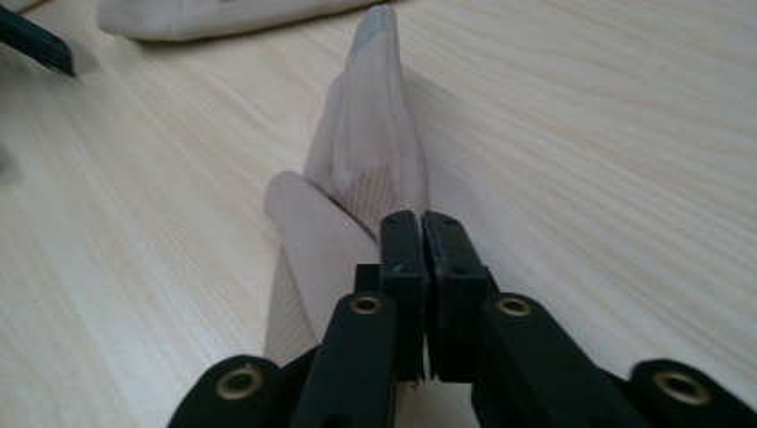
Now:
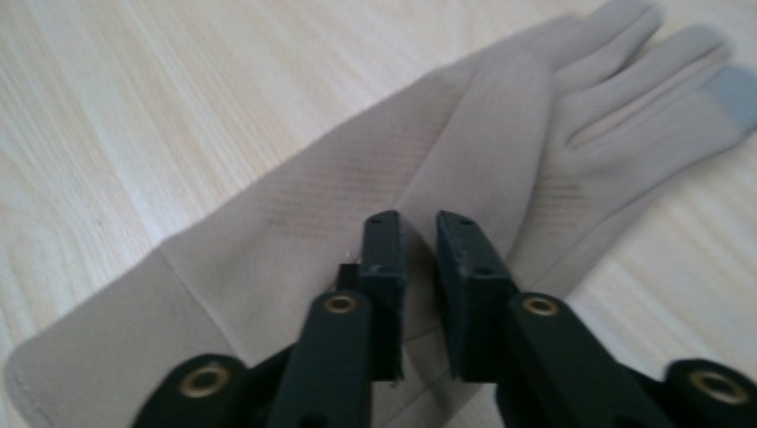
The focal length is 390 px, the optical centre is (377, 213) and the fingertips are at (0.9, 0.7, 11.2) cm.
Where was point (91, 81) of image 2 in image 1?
[66, 250]
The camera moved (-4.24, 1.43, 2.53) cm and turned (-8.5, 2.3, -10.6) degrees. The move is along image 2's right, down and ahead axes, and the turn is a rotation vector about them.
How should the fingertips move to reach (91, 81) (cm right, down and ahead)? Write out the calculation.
In image 1: (66, 250)
Lens distortion: small
Corrected for the turn = (66, 250) rotated by (8.5, -2.3, 10.6) degrees = (41, 131)
Parallax in x = 41 − 91 = -50 px
Pixels from centre = 41 − 377 = -336 px
Depth = (focal length × move right − pixels from centre × move ahead) ÷ parallax = (390 × (-4.24) − (-336) × 2.53) ÷ (-50) = (-1653.6 − (-850.08)) ÷ (-50) = -803.52 ÷ (-50) = 16.1 cm
Right of the camera ≈ -12.0 cm
Down from the camera ≈ -5.5 cm
From the fingertips = (right, down, depth) − fingertips = (-12.0, -5.5, 16.1) − (0.9, 0.7, 11.2) = (-12.9, -6.2, 4.9) cm
Between the fingers? no
